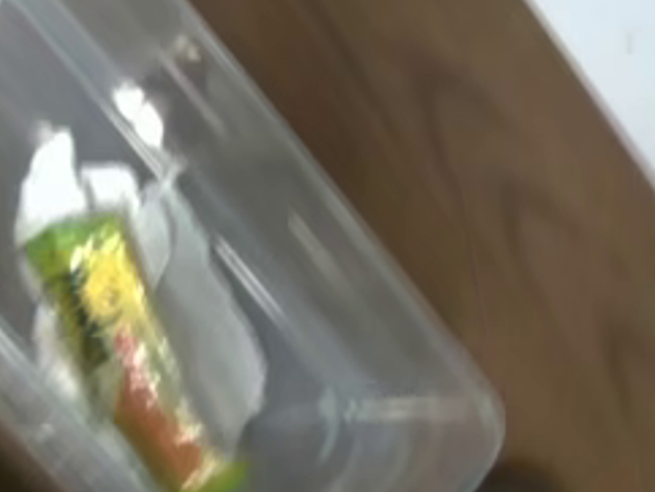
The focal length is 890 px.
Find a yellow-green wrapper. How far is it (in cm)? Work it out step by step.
Position in the image: (80, 254)
Edge pixels: (86, 388), (168, 347)
Size in pixels = √((168 − 86)² + (388 − 347)²) = 92 px
Physical size ≈ 3.8 cm
Distance from the camera = focal length × physical size / size in pixels = 890 × 3.8 / 92 = 36.8 cm
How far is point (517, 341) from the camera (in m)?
0.509
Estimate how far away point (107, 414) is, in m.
0.360
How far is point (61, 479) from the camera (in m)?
0.386
